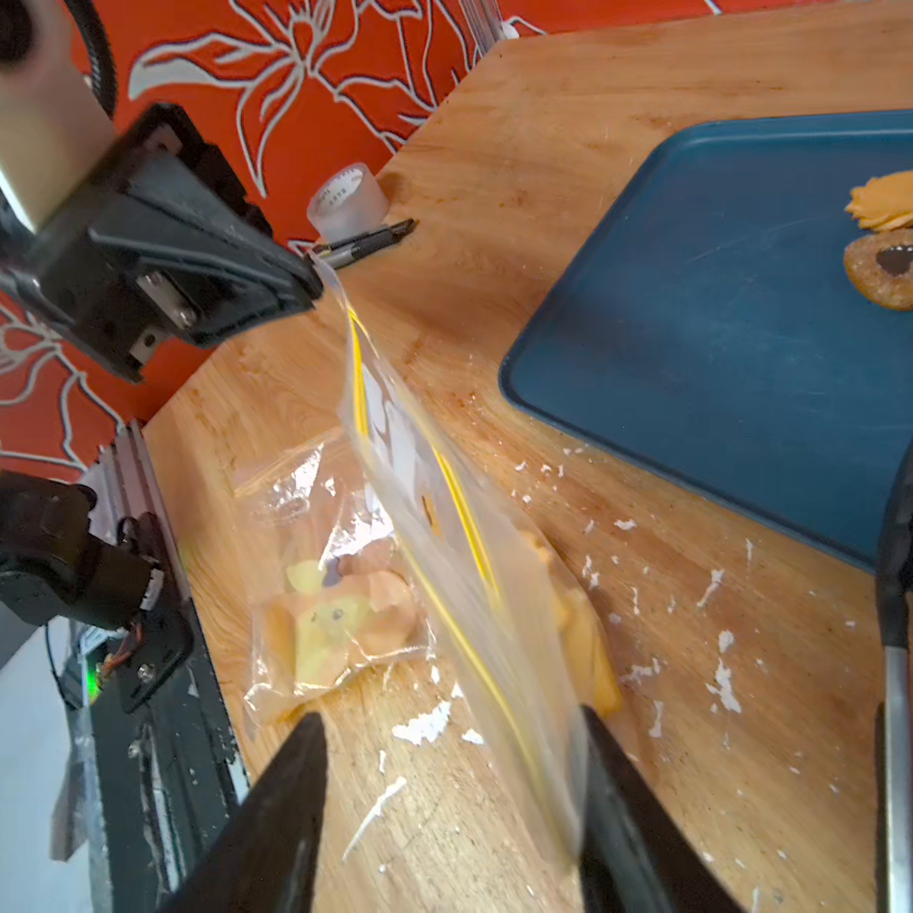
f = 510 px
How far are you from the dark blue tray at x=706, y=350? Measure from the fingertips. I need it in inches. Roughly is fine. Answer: 11
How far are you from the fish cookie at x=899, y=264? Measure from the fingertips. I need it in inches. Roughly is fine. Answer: 13
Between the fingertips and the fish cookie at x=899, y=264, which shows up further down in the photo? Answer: the fingertips
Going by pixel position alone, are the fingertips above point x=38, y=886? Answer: yes
